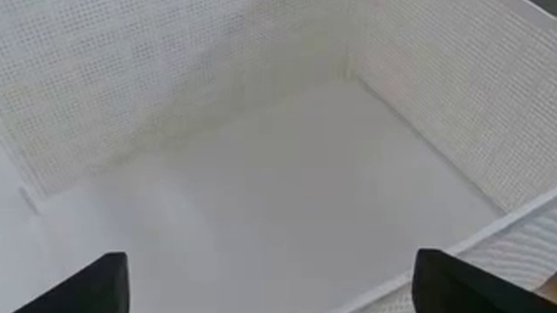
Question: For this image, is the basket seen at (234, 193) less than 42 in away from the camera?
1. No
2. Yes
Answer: 2

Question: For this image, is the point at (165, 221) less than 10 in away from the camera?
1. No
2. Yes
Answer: 1

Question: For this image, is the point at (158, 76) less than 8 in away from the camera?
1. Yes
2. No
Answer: 2

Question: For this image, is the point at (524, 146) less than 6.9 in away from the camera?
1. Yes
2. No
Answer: 2

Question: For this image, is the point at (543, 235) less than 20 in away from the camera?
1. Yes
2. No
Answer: 1

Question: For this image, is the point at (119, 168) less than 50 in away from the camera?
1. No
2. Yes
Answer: 2

